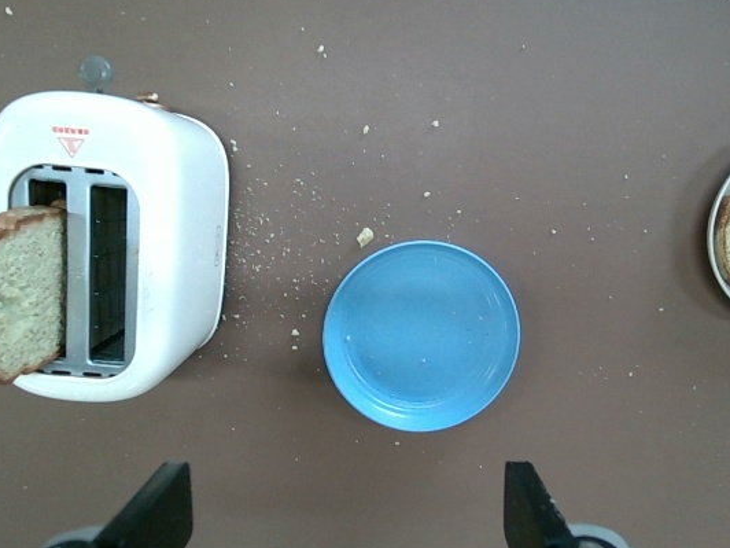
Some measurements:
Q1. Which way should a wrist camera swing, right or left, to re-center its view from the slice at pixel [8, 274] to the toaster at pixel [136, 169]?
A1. right

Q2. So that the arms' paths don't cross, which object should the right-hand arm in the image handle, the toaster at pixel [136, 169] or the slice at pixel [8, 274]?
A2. the toaster

